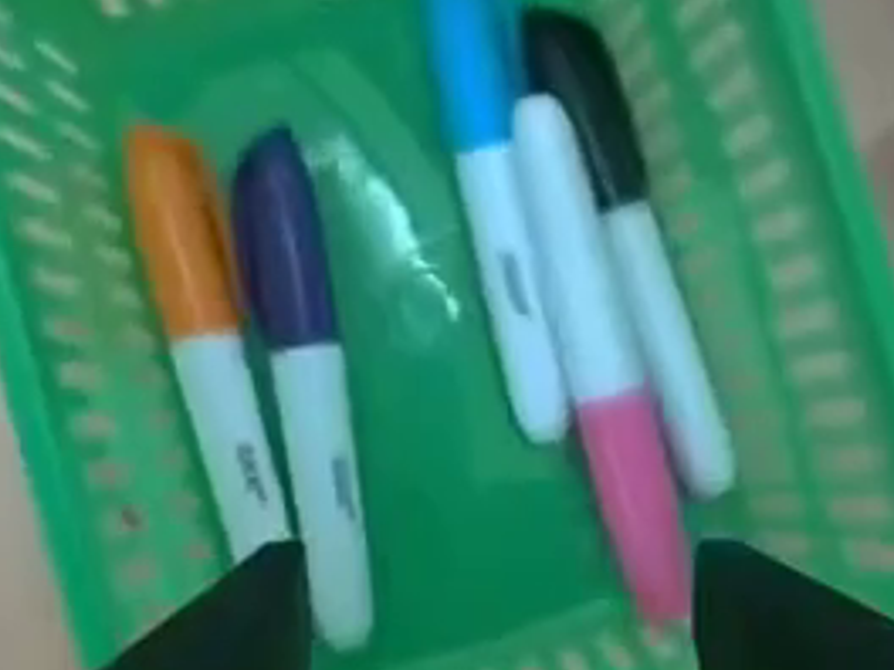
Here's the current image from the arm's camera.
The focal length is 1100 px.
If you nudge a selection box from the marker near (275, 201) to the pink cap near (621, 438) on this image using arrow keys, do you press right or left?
Right.
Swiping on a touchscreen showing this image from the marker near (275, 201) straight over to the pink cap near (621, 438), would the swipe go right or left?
Right.
